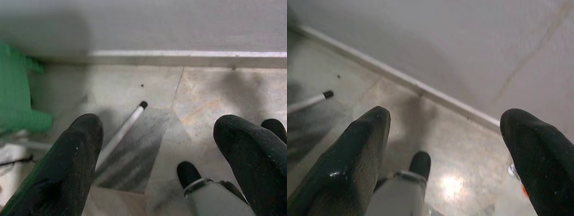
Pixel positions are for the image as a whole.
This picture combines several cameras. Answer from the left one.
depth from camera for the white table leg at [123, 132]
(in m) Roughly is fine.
Looks like 0.62 m.
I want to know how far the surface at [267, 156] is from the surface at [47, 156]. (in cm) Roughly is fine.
That's roughly 8 cm.
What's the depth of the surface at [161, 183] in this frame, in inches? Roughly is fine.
Around 25 in.
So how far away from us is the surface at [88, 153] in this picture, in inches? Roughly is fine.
Roughly 3 in from the viewpoint.
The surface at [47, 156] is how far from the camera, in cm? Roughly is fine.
Roughly 6 cm from the viewpoint.
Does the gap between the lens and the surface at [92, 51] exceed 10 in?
yes
